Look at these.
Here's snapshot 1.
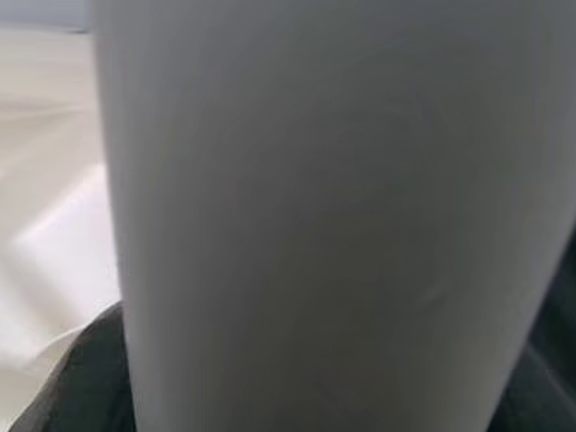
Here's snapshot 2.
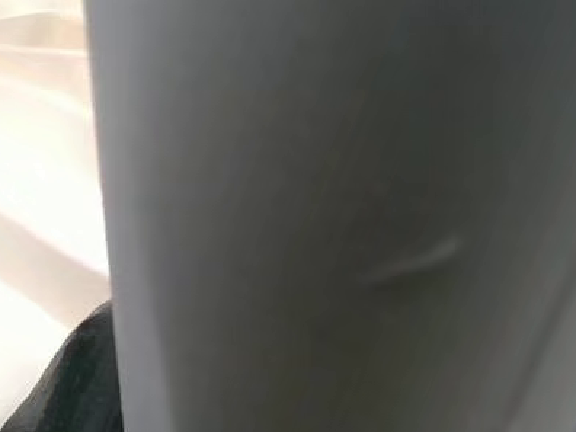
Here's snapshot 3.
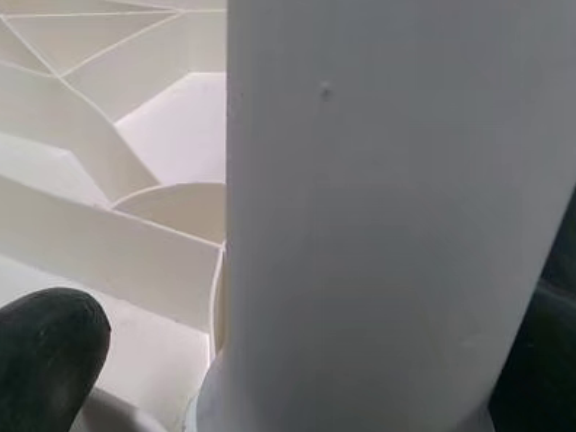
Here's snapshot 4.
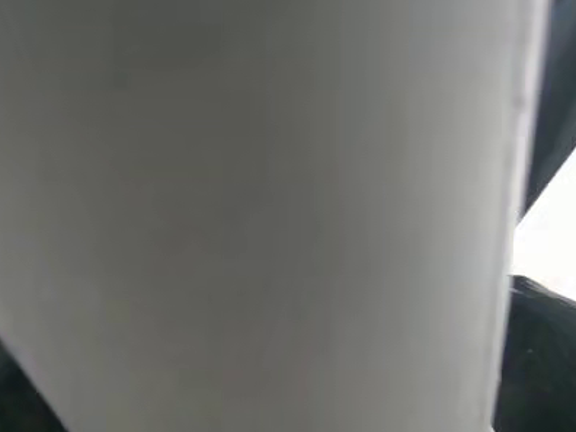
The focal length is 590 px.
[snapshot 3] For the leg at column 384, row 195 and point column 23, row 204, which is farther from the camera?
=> Point column 23, row 204 lies farther out.
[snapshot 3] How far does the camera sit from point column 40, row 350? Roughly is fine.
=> 0.07 m from the camera.
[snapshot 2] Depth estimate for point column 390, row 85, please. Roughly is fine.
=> About 0.05 m from the camera.
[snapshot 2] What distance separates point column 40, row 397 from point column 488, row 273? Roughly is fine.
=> Roughly 0.05 m in a straight line.
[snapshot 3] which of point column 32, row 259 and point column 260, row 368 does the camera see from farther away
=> The farther one is point column 32, row 259.
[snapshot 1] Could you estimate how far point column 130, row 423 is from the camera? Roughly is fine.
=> Roughly 0.06 m from the viewpoint.
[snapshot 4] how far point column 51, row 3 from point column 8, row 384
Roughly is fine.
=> About 0.04 m apart.
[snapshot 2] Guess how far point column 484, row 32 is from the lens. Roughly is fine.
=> I'd say 0.05 m.
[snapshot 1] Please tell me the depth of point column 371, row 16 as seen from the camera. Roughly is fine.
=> That's 0.05 m.
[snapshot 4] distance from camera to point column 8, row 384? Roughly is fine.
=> About 0.06 m.
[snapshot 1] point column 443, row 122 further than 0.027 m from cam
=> Yes
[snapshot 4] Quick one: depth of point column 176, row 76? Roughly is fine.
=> About 0.04 m from the camera.
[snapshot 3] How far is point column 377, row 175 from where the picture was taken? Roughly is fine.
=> 0.05 m from the camera.
